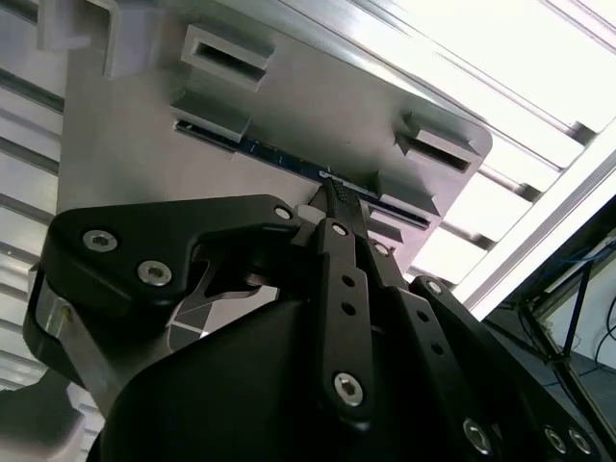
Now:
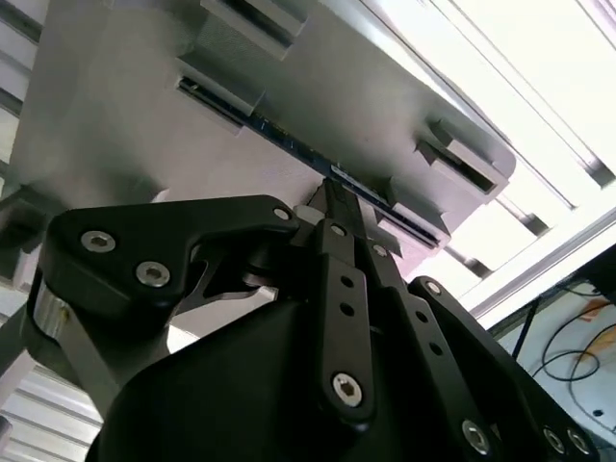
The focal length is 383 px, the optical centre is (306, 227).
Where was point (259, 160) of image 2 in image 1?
[258, 176]
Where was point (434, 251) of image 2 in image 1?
[427, 232]
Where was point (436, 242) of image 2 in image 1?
[427, 223]
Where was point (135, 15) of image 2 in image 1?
[133, 76]
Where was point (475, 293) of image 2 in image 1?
[483, 266]
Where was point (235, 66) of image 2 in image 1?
[222, 101]
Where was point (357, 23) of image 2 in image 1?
[320, 44]
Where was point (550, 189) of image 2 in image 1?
[533, 156]
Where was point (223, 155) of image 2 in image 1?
[227, 178]
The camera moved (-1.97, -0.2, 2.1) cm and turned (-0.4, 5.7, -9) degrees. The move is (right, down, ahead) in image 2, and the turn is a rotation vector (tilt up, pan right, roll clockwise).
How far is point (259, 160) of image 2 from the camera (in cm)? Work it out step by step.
Same point in image 1: (258, 176)
Lens distortion: small
With the camera's turn undone = (258, 176) rotated by (0.4, -5.7, 9) degrees = (228, 162)
Parallax in x = 228 - 259 = -31 px
Pixels from centre = 228 - 306 = -78 px
Depth = (focal length · move right - pixels from centre · move ahead) / parallax = (383 · (-1.97) - (-78) · 2.1) / (-31) = (-754.51 - (-163.8)) / (-31) = -590.71 / (-31) = 19.1 cm
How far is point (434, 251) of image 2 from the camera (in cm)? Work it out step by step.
Same point in image 1: (427, 232)
Lens distortion: small
With the camera's turn undone = (427, 232) rotated by (0.4, -5.7, 9) degrees = (384, 245)
Parallax in x = 384 - 434 = -50 px
Pixels from centre = 384 - 306 = 78 px
Depth = (focal length · move right - pixels from centre · move ahead) / parallax = (383 · (-1.97) - 78 · 2.1) / (-50) = (-754.51 - 163.8) / (-50) = -918.31 / (-50) = 18.4 cm
